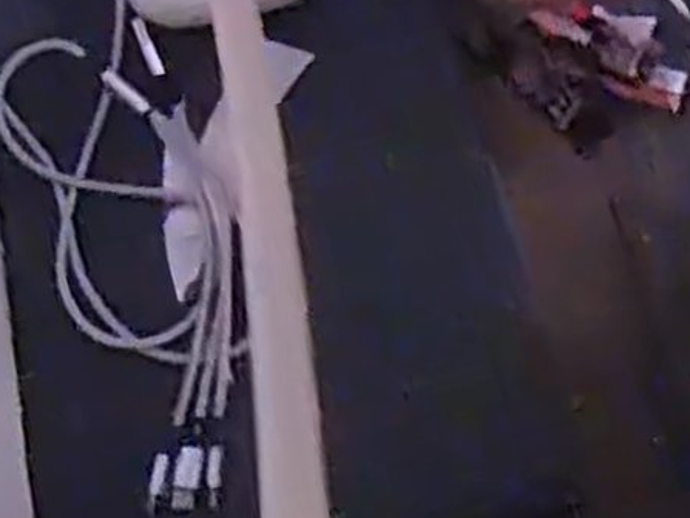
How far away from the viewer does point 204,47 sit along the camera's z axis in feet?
1.715

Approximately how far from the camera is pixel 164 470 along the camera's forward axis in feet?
1.523

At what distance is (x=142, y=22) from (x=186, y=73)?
0.097ft

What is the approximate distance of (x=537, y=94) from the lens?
61.1 cm

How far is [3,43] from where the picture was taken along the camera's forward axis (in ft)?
1.835

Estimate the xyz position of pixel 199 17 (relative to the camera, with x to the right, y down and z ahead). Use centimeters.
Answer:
(-6.4, -10.5, 51.8)

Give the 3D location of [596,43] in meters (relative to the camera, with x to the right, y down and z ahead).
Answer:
(0.132, -0.113, 0.615)

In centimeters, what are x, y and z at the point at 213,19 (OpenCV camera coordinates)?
(-5.8, -10.5, 52.0)

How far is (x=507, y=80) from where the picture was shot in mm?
608

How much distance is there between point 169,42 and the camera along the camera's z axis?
518mm

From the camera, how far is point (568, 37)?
24.16 inches

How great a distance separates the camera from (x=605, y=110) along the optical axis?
2.011 ft

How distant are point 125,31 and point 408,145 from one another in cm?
16.2

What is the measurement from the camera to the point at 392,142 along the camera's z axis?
60.4 centimetres
